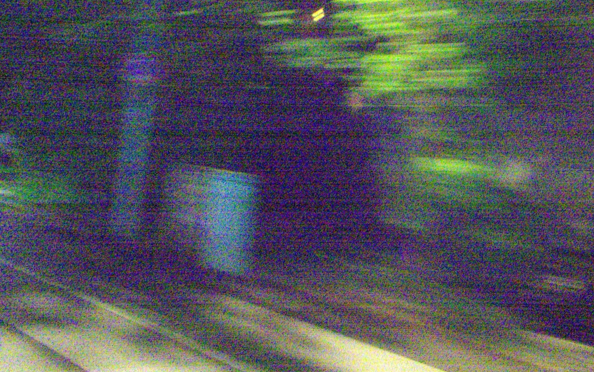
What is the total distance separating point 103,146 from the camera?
7584 millimetres

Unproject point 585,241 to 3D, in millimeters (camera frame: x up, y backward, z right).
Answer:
(-1499, -12434, 8149)

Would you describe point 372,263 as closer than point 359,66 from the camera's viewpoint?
No

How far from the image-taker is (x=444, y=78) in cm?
473

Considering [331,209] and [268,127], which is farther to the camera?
[268,127]

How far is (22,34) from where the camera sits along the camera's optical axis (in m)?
7.12

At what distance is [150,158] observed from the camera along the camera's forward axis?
780 centimetres

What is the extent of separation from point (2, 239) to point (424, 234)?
17.5 feet

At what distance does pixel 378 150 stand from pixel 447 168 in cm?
1135

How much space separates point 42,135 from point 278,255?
4.37 metres

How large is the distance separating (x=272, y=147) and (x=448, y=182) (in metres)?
9.93

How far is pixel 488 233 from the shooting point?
4.89m

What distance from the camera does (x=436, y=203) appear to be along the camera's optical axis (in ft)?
17.2

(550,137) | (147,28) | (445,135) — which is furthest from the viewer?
(550,137)

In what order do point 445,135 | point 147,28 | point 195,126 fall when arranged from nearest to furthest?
point 445,135, point 147,28, point 195,126

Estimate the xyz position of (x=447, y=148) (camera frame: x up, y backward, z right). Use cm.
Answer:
(42, -524, 172)

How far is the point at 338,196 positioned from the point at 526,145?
583 cm

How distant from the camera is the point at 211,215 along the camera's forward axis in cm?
551

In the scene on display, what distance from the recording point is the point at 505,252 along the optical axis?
16.2 ft

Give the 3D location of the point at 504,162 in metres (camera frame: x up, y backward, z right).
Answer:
(0.68, -13.81, 6.35)

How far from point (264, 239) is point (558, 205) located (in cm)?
928

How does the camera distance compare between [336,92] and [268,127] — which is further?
[268,127]

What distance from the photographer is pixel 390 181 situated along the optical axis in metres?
16.0
